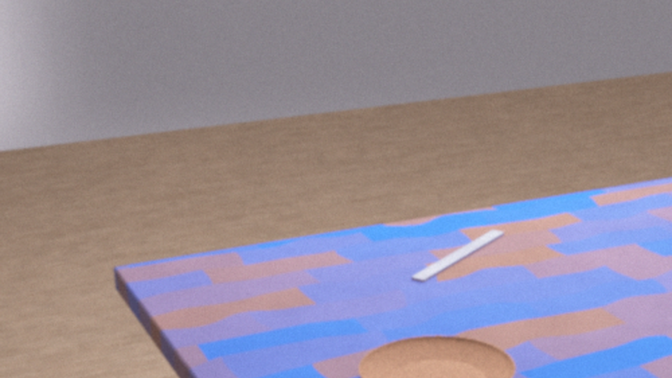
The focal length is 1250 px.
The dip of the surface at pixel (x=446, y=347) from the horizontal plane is 28 degrees.
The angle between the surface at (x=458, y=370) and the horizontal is 0 degrees.
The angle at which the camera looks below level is 17 degrees.
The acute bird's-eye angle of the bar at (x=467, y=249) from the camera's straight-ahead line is 36 degrees.
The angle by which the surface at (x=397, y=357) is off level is 25 degrees.
